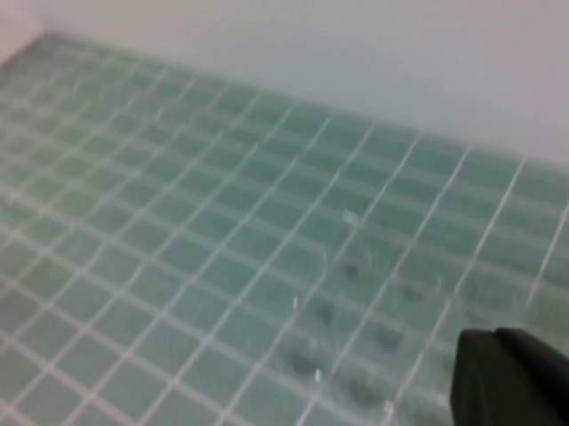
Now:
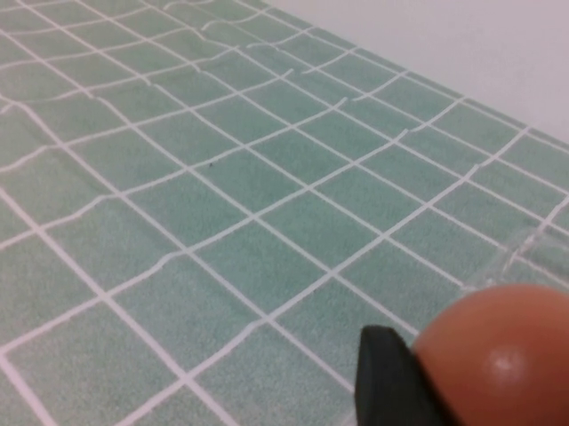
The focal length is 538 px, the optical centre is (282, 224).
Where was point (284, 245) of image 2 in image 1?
[236, 257]
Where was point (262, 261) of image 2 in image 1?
[227, 271]
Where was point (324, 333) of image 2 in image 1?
[262, 299]
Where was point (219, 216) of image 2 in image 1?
[200, 252]
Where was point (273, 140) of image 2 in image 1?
[219, 187]
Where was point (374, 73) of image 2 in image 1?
[275, 99]
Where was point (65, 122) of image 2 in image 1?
[105, 220]
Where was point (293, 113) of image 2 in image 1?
[228, 159]
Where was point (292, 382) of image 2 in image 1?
[251, 328]
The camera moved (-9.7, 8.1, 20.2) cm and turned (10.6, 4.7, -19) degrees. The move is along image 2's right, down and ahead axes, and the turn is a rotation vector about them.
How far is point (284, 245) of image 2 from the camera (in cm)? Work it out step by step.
Same point in image 1: (236, 257)
Lens distortion: small
Corrected for the turn = (236, 257) rotated by (-10.6, -4.7, 19) degrees = (165, 333)
Disparity in x = 165 - 284 = -119 px
Pixels from centre = 165 - 282 = -117 px
Depth = (focal length * move right - pixels from centre * move ahead) / disparity = (538 * (-9.7) - (-117) * 20.2) / (-119) = (-5218.6 - (-2363.4)) / (-119) = -2855.2 / (-119) = 24.0 cm
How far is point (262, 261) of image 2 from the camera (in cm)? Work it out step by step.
Same point in image 1: (227, 271)
Lens distortion: small
Corrected for the turn = (227, 271) rotated by (-10.6, -4.7, 19) degrees = (150, 344)
Disparity in x = 150 - 262 = -112 px
Pixels from centre = 150 - 282 = -132 px
Depth = (focal length * move right - pixels from centre * move ahead) / disparity = (538 * (-9.7) - (-132) * 20.2) / (-112) = (-5218.6 - (-2666.4)) / (-112) = -2552.2 / (-112) = 22.8 cm
